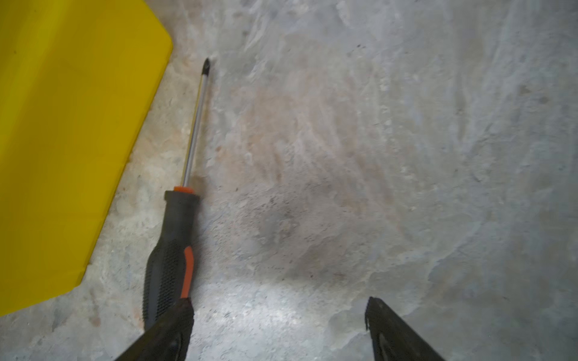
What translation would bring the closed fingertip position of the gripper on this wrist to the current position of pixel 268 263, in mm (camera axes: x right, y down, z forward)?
(-9, 4, 59)

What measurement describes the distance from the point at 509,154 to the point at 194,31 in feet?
0.834

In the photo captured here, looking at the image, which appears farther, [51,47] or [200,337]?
[200,337]

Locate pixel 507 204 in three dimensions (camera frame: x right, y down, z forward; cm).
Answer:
(14.8, 1.0, 13.2)

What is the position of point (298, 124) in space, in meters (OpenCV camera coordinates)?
(0.013, -0.045, 0.158)

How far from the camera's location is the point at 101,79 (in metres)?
0.134

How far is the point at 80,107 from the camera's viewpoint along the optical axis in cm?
12.8

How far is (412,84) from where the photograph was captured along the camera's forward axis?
0.481ft

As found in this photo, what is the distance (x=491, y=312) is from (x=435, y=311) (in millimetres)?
33

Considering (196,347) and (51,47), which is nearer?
(51,47)

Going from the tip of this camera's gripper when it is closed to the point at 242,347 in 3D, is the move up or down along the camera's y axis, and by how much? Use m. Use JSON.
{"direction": "down", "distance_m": 0.062}

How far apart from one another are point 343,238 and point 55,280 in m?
0.218

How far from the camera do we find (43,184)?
124 millimetres

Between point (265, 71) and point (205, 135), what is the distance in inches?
2.71

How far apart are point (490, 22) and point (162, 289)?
0.282 m

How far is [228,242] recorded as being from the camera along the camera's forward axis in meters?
0.159

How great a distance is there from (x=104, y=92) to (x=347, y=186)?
180 millimetres

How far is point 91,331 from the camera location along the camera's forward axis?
17.1 cm

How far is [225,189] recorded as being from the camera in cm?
16.3

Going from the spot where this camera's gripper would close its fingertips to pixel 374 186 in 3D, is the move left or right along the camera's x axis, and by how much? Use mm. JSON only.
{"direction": "right", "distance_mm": 67}

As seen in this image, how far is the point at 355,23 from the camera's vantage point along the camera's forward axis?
15.6 centimetres

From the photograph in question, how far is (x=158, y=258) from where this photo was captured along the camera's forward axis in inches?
5.42

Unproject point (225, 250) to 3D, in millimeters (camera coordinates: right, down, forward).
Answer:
(-44, 46, 159)

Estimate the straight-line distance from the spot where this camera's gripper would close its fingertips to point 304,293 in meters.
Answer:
0.061
